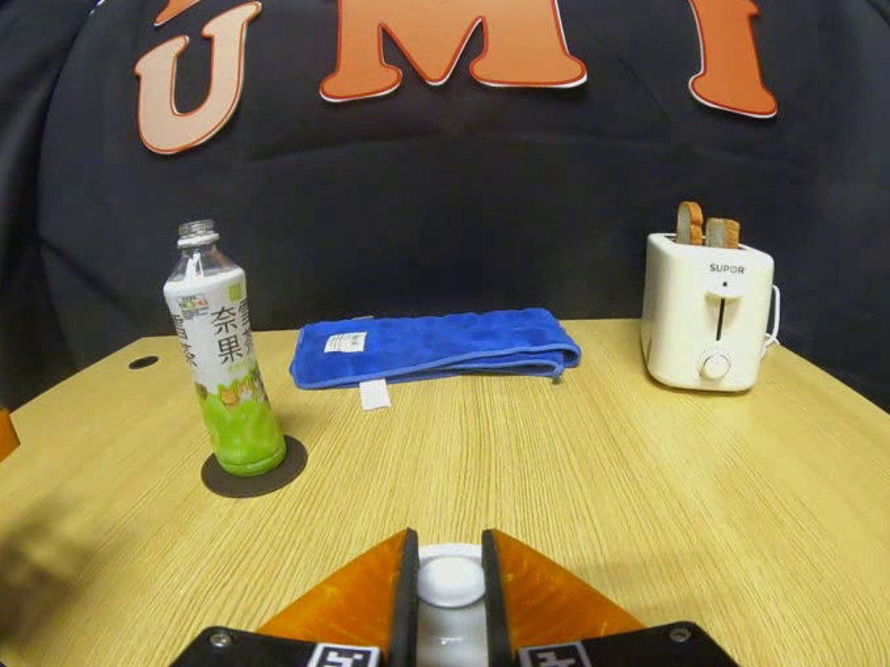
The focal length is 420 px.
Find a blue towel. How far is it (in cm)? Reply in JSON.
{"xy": [513, 340], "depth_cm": 55.1}
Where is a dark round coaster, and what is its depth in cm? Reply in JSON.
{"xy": [239, 488], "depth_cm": 30.3}
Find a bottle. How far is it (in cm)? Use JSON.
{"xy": [205, 291], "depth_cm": 25.0}
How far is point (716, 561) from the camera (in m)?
0.188
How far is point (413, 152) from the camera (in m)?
0.555
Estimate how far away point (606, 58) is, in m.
0.448
